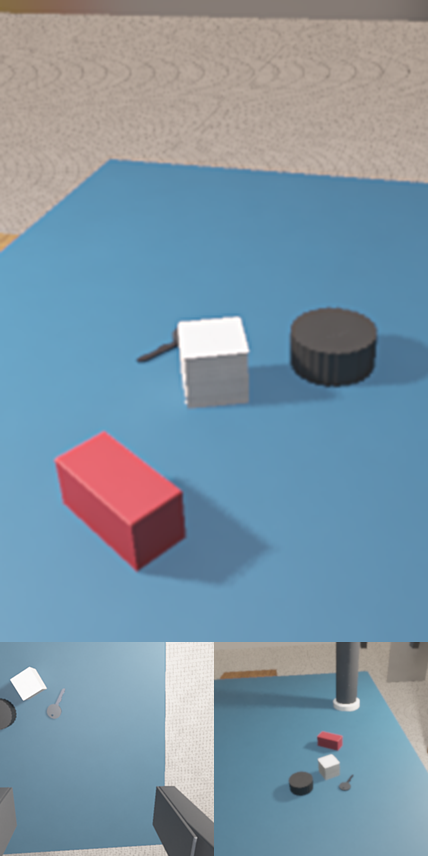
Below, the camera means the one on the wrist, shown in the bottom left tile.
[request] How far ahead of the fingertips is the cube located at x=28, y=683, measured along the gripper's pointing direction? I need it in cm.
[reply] 26 cm forward.
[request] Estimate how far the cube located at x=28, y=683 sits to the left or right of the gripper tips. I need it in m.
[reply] For the cube located at x=28, y=683: 0.09 m left.
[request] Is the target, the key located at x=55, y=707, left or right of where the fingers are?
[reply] Left, no doubt.
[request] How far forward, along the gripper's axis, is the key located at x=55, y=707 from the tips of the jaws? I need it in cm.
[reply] 30 cm in the pointing direction.
